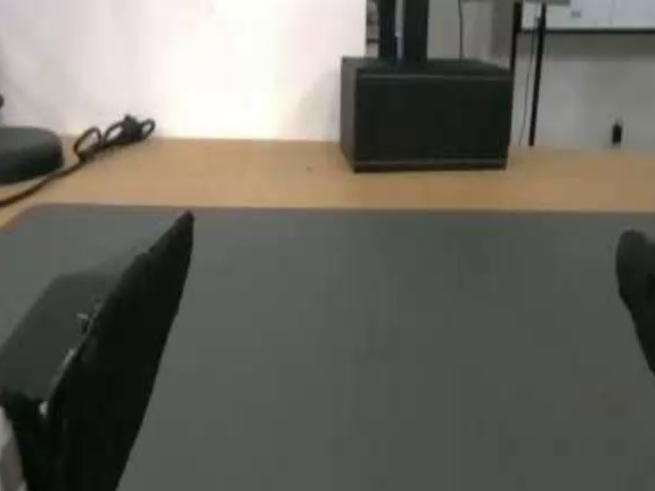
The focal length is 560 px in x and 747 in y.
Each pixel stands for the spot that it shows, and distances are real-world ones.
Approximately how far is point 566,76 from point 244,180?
9.102 ft

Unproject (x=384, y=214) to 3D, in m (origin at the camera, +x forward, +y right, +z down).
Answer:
(0.543, 0.057, -0.023)

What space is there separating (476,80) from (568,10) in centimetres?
235.7

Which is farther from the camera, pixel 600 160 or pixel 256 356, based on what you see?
pixel 600 160

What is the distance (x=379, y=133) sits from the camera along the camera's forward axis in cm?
66.2

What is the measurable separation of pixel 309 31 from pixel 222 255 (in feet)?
1.333

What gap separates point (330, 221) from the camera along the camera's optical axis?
1.740ft

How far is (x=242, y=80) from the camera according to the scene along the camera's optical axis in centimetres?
81.0

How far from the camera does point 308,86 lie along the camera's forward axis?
0.808m

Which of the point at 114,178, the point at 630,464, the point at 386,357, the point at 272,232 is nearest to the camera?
the point at 630,464

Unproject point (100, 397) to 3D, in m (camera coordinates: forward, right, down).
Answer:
(0.097, -0.039, 0.020)

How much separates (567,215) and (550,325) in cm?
20.5

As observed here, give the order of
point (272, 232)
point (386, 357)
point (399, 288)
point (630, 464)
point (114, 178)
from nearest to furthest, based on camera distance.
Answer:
point (630, 464)
point (386, 357)
point (399, 288)
point (272, 232)
point (114, 178)

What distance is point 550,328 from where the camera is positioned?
37.4 cm

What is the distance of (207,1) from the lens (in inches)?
30.91

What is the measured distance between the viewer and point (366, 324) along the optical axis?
0.378 meters

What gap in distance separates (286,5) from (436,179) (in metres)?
0.299

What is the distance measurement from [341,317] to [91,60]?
1.966ft

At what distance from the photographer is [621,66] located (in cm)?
292.2

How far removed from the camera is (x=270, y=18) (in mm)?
788

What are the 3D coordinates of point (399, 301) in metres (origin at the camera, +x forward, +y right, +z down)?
(0.406, 0.053, 0.031)

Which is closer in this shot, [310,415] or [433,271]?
[310,415]

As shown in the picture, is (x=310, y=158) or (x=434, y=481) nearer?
(x=434, y=481)
